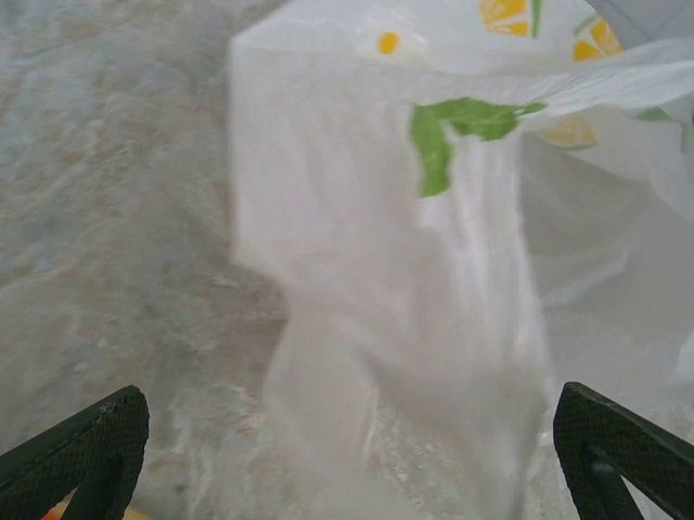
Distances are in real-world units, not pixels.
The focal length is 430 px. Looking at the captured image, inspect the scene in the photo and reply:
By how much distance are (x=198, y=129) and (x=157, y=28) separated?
4.39 inches

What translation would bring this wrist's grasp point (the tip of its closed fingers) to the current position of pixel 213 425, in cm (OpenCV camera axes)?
(-7.3, 5.5, 13.3)

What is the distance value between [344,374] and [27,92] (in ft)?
0.950

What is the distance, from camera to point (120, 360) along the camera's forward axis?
23.2cm

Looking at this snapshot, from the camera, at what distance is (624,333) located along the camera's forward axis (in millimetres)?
319

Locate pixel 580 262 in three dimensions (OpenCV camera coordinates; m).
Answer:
(0.186, 0.001, 0.335)

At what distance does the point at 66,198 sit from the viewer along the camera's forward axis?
26.4cm

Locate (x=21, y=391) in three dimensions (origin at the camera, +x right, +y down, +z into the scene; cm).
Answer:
(-16.5, 6.6, 21.4)

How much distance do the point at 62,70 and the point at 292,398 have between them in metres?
0.286

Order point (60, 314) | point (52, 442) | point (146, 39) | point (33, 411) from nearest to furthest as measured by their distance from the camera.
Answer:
point (52, 442) < point (33, 411) < point (60, 314) < point (146, 39)

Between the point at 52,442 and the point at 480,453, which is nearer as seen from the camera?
the point at 52,442

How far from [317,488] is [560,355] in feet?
0.622

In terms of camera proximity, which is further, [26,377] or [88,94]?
[88,94]

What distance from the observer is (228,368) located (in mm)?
244

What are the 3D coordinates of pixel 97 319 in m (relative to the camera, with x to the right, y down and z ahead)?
(-0.141, 0.032, 0.238)

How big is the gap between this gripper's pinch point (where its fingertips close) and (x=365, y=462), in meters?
0.165

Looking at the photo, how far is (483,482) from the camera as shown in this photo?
0.820ft

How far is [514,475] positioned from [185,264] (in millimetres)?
240

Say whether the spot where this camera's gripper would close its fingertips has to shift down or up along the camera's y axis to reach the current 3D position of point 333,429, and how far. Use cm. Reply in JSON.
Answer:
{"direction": "down", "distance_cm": 6.3}

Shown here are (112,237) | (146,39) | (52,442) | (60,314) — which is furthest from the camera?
(146,39)

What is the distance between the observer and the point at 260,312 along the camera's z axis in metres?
0.263

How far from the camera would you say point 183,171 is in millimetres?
294

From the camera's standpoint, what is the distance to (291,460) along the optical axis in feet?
0.756

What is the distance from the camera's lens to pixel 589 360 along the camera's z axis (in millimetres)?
303

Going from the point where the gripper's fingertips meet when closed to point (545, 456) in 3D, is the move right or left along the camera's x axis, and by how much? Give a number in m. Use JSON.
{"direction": "right", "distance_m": 0.125}

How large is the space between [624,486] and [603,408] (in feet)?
0.057

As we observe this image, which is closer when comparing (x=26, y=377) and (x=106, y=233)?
(x=26, y=377)
